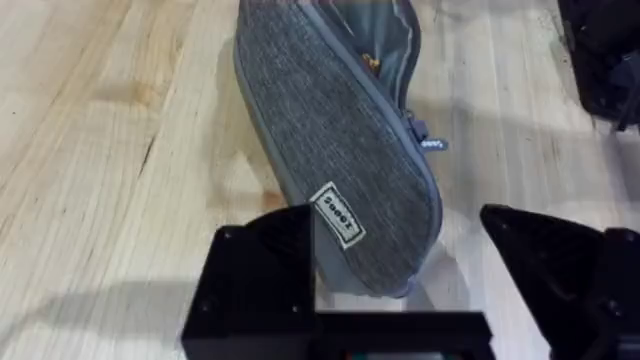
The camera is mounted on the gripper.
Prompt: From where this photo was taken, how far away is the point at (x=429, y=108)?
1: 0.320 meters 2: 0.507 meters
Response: 1

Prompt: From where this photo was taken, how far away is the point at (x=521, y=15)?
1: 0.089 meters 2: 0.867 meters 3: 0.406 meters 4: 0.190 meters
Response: 3

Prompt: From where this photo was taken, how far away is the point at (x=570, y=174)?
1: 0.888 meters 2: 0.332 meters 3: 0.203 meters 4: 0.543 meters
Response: 2

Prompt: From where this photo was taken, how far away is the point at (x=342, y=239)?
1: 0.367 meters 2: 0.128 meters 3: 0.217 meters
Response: 3

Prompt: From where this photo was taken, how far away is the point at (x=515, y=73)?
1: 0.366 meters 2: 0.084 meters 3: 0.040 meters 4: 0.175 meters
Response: 1

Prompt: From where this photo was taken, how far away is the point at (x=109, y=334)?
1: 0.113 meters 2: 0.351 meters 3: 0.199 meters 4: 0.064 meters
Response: 3

